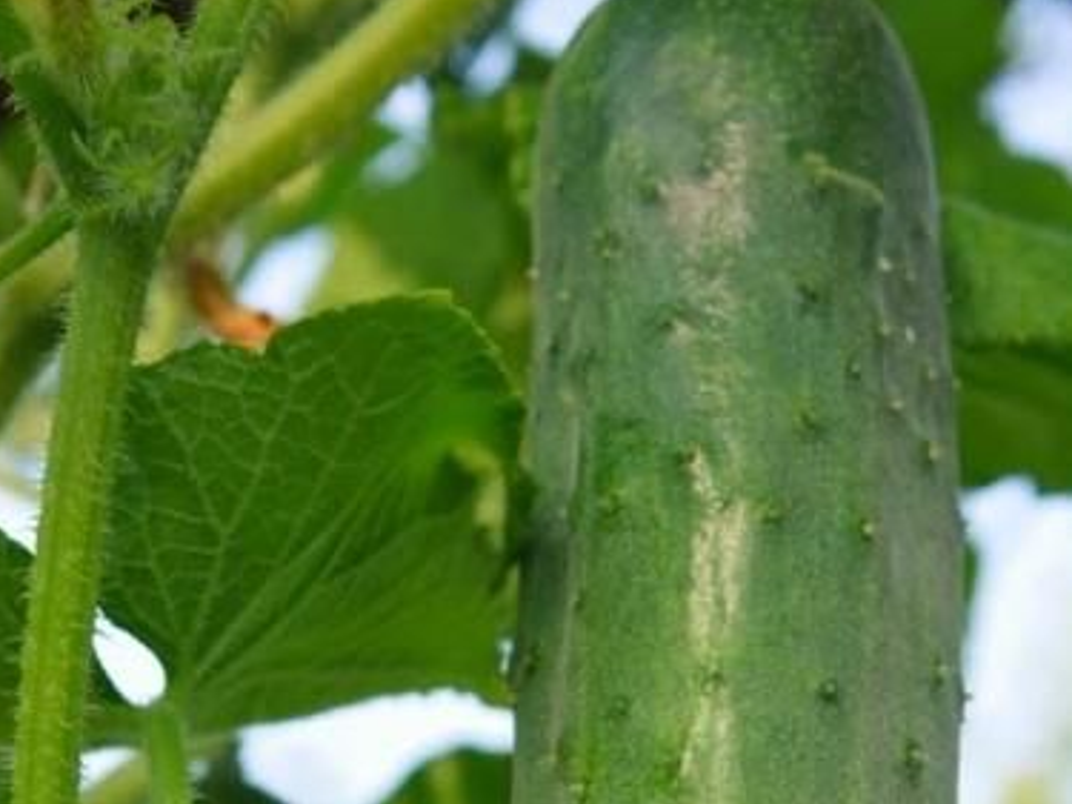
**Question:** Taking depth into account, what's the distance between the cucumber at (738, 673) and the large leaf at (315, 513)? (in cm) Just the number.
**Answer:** 6.0

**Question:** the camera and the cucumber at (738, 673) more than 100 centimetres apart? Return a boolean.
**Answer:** false

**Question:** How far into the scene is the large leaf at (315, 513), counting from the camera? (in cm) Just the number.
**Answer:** 53.2

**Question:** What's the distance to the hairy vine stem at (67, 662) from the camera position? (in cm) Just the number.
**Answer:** 46.6

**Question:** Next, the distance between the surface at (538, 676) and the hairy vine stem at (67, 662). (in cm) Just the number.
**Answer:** 6.4

